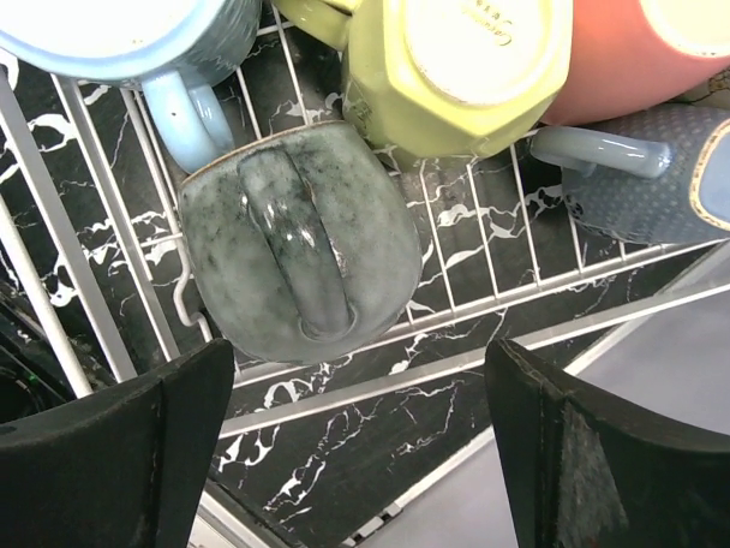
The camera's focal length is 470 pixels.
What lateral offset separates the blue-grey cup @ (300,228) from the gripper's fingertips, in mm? It's 17 mm to the left.
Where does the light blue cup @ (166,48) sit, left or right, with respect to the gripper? left
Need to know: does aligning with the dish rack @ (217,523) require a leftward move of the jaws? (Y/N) Y
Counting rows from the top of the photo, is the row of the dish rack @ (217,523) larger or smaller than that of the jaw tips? The row number is larger for the dish rack @ (217,523).
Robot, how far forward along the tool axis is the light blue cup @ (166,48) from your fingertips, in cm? I'd say 8.1 cm.
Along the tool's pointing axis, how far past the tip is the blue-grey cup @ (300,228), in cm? Roughly 2.5 cm.
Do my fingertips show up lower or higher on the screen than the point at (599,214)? The fingertips are lower in the picture.
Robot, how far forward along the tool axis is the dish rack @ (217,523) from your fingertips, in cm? Approx. 1.0 cm.
